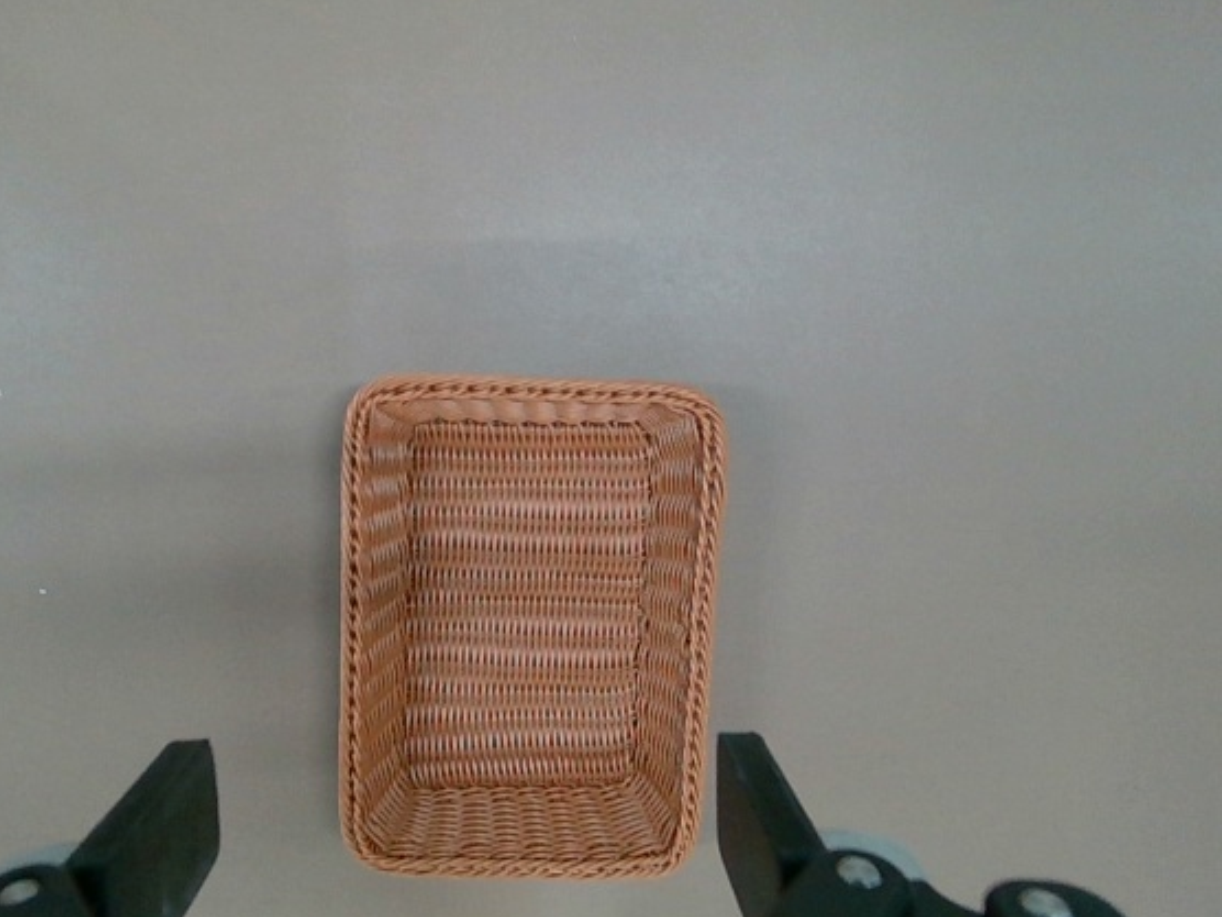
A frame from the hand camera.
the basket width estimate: 240 millimetres
